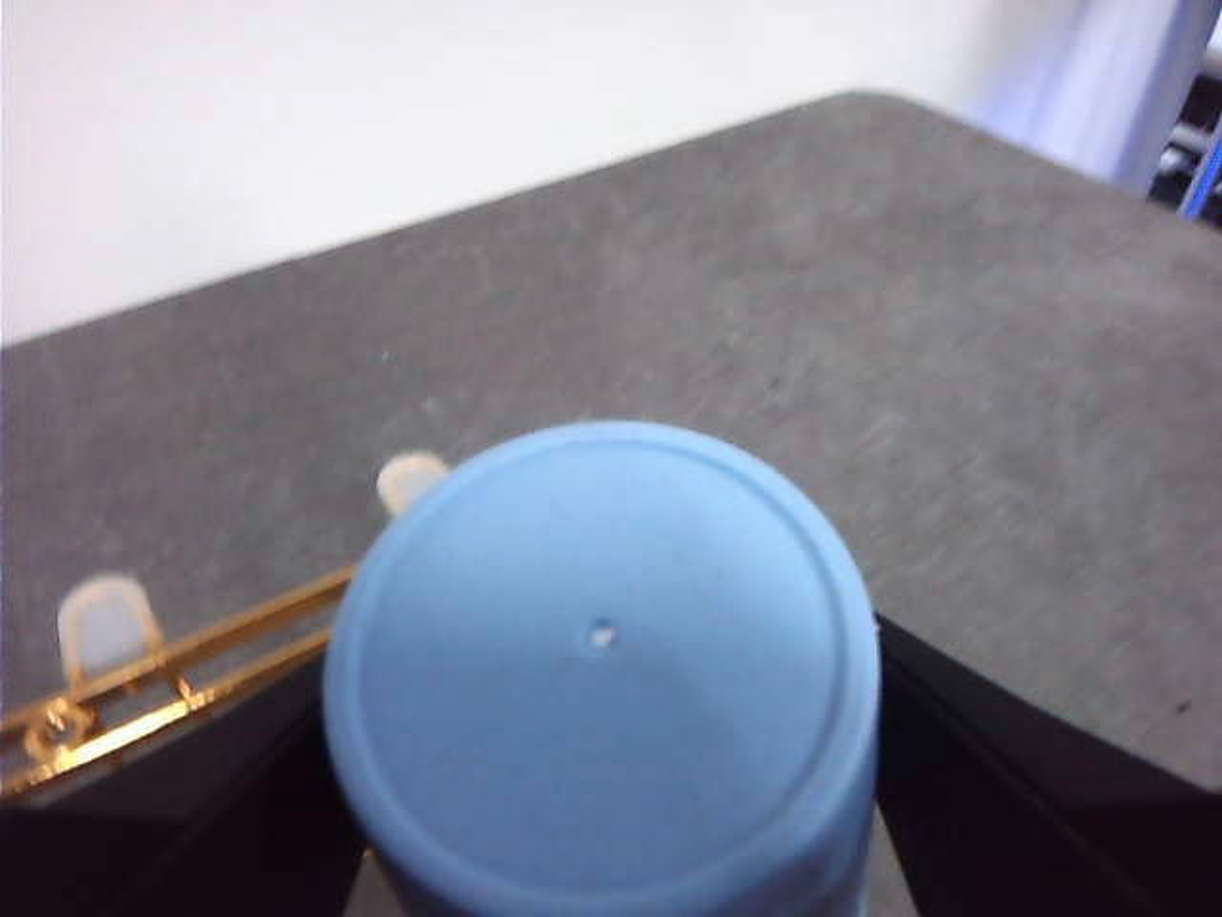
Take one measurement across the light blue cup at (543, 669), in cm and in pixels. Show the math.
True span ~ 5.6 cm
Edges: (325, 669), (877, 669)
Span in the image = 877 - 325 = 552 px
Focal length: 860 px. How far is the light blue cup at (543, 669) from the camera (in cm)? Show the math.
Distance from the camera = focal length * true span / span in the image = 860 * 5.6 / 552 = 8.7 cm
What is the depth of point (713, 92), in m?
0.719
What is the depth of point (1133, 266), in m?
0.576
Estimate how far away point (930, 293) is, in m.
0.554
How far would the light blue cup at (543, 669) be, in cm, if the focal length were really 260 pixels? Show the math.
Distance from the camera = focal length * true span / span in the image = 260 * 5.6 / 552 = 2.6 cm
